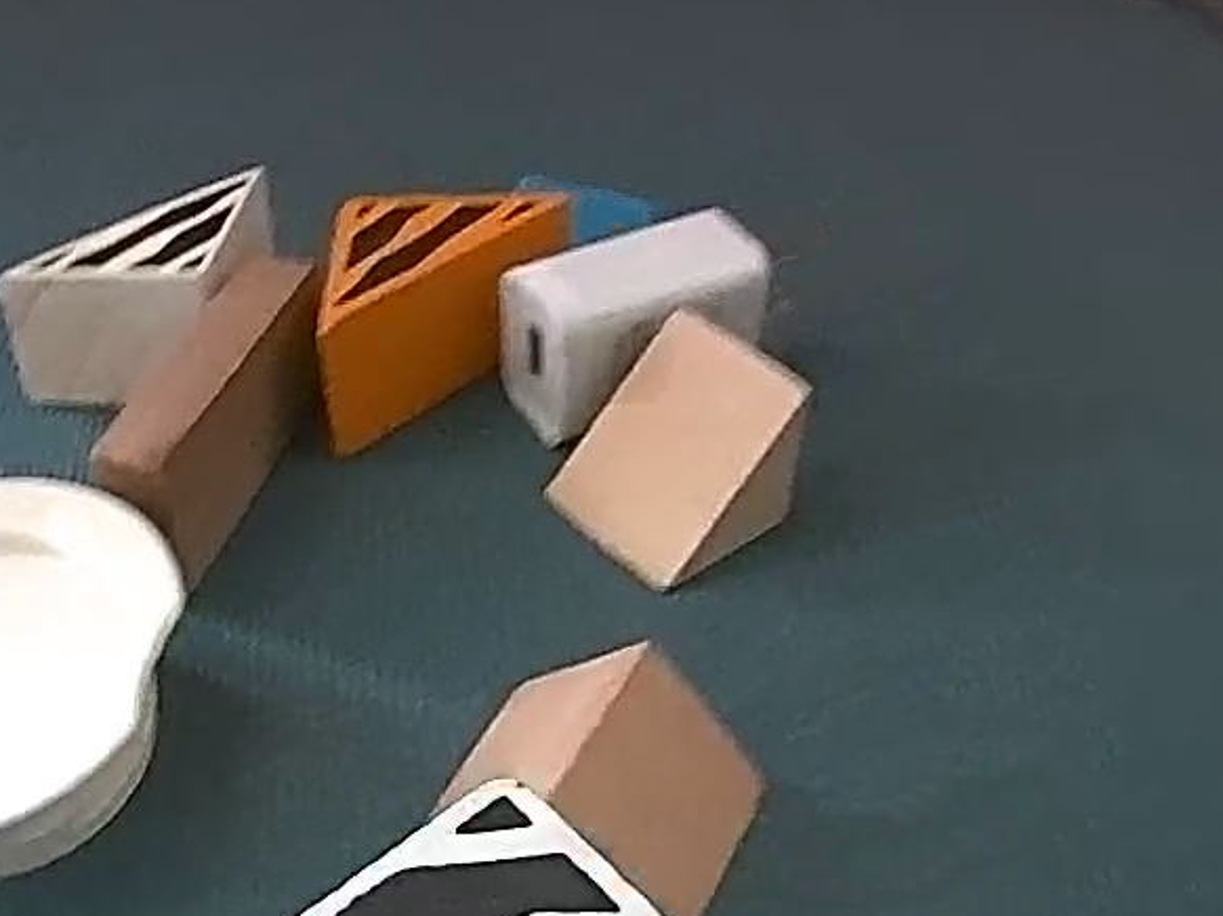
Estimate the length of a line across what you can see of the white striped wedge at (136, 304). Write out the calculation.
Physical size ≈ 5.4 cm
Endpoints: (12, 358), (273, 247)
Size in the image = √((273 − 12)² + (358 − 247)²) = 284 px
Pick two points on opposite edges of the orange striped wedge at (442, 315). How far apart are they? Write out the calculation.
Physical size ≈ 3.9 cm
Endpoints: (442, 194), (442, 404)
Size in the image = 404 − 194 = 210 px
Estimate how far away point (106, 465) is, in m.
0.19
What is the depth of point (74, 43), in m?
0.38
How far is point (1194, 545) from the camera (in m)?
0.21
